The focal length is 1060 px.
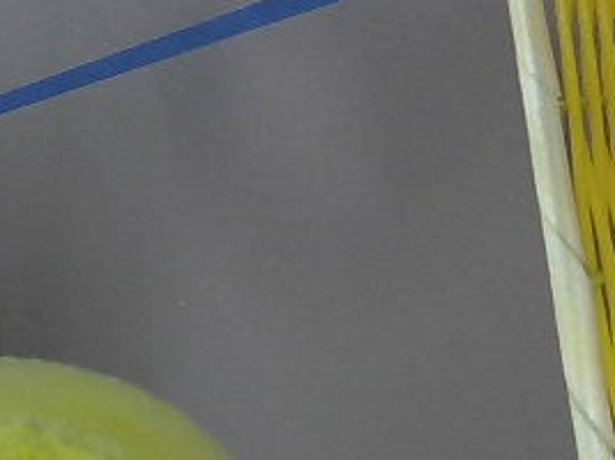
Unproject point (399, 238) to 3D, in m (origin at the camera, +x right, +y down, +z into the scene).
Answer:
(0.033, 0.003, 0.394)

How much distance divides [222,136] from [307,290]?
0.248 ft

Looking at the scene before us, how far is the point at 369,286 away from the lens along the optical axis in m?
0.40

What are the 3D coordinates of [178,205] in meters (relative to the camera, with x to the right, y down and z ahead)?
(-0.057, -0.011, 0.464)

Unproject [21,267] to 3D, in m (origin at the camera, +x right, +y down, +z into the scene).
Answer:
(-0.148, 0.020, 0.541)

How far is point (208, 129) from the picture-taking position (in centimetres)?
44.9

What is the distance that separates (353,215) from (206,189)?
78mm

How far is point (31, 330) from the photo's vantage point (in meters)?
0.54

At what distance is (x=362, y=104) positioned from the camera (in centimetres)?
39.9

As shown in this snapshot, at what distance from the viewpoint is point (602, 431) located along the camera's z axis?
278 millimetres

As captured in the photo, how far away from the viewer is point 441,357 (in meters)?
0.39

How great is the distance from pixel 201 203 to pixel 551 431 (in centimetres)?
17.4

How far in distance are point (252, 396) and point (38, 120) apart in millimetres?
184

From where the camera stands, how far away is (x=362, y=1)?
1.295 feet

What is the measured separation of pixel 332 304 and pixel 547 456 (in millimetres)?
97

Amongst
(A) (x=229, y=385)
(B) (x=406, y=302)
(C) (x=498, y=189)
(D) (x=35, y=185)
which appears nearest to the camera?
(C) (x=498, y=189)

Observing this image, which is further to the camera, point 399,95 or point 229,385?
point 229,385

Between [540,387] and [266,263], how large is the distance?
123 millimetres

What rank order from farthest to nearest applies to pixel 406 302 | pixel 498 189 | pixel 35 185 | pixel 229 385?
pixel 35 185
pixel 229 385
pixel 406 302
pixel 498 189

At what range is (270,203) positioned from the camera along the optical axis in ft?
1.42

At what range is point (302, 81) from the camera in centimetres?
41.5

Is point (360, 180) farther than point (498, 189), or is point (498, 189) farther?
point (360, 180)
